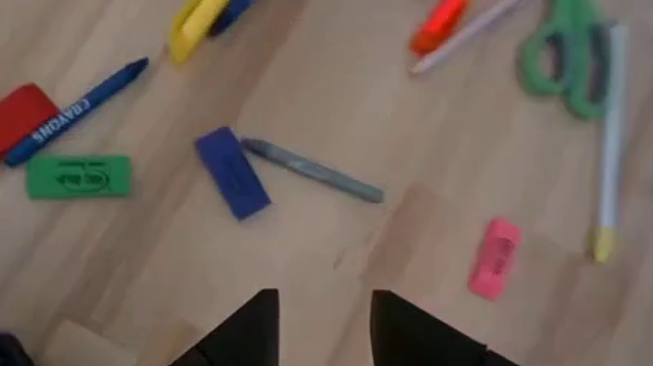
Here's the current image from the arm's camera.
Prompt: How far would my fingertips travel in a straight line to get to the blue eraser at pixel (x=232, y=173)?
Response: 0.157 meters

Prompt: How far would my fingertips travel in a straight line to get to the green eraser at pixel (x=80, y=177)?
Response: 0.173 meters

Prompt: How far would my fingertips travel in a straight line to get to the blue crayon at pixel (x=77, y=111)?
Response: 0.188 meters

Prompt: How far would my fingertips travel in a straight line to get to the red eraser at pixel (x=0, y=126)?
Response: 0.201 meters

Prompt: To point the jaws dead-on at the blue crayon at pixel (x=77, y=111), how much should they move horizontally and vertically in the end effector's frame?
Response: left 0.117 meters, up 0.035 meters

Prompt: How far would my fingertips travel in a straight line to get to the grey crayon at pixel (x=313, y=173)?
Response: 0.166 meters

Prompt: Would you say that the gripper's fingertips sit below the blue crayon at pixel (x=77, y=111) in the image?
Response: yes

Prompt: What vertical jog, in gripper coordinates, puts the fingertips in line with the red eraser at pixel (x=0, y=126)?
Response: up 0.029 meters

